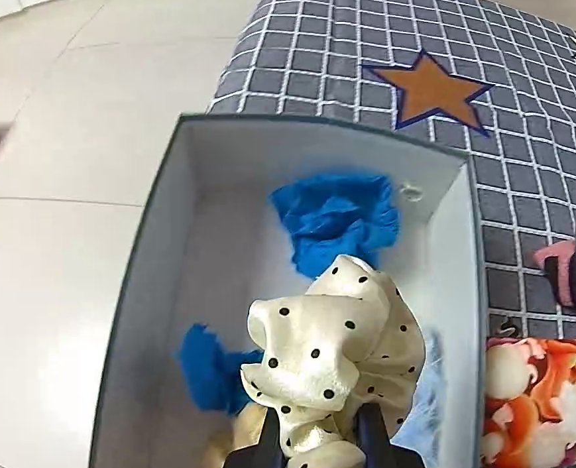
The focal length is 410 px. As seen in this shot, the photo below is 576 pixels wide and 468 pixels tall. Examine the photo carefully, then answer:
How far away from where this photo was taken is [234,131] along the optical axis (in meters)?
0.280

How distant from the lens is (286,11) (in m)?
0.494

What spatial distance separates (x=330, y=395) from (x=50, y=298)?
3.392ft

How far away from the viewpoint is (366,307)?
104mm

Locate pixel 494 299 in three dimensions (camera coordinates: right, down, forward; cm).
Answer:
(17.4, 5.0, 31.0)

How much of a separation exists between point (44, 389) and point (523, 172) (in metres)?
1.025

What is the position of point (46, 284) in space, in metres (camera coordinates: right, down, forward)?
(-0.633, 0.100, 0.929)

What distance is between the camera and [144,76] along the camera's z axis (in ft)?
4.189

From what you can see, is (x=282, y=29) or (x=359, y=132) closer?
(x=359, y=132)

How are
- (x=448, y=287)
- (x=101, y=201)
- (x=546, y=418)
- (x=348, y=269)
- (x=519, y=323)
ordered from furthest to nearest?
1. (x=101, y=201)
2. (x=519, y=323)
3. (x=448, y=287)
4. (x=546, y=418)
5. (x=348, y=269)

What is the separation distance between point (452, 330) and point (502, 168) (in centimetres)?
21.9

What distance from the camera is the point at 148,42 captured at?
1378mm

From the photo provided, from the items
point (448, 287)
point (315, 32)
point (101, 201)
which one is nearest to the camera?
point (448, 287)

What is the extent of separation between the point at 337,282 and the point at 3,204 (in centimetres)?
132.3

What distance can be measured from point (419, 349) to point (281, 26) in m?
0.472

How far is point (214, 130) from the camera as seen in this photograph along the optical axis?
280 mm

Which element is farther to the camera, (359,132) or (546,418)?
(359,132)

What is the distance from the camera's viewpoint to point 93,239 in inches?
38.71

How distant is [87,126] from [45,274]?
50.8 centimetres

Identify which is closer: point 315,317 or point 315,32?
point 315,317

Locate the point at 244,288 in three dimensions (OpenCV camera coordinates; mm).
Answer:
(-33, 41, 310)

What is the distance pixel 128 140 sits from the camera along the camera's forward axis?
1.136 m

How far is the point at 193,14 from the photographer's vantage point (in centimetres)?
144.7
